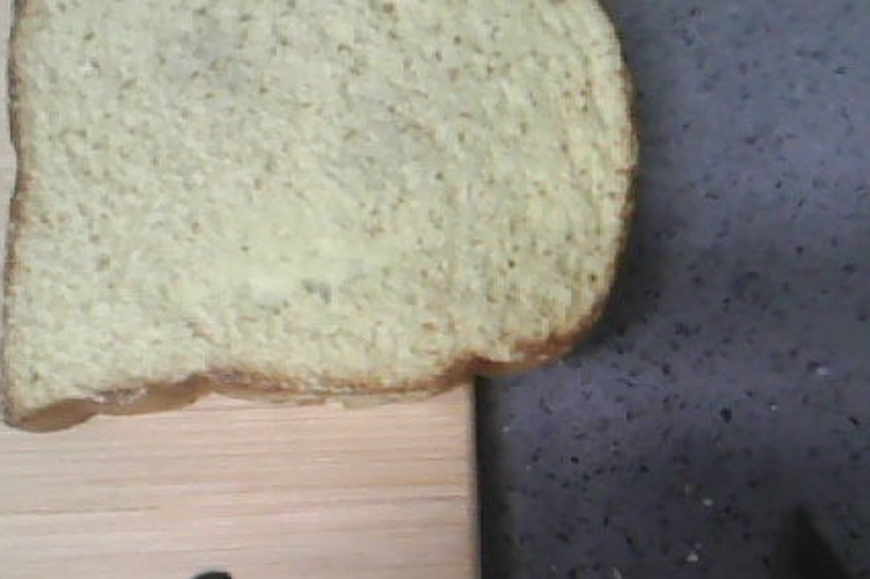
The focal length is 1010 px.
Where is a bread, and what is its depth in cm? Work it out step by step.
Pixel: (326, 156)
Opposite edges: (16, 180), (632, 167)
Size in pixels = √((632 − 16)² + (180 − 167)²) = 616 px
True size ≈ 13.9 cm
Distance = focal length × true size / size in pixels = 1010 × 13.9 / 616 = 22.8 cm
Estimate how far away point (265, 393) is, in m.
0.228
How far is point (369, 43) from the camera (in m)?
0.231
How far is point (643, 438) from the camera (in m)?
0.250
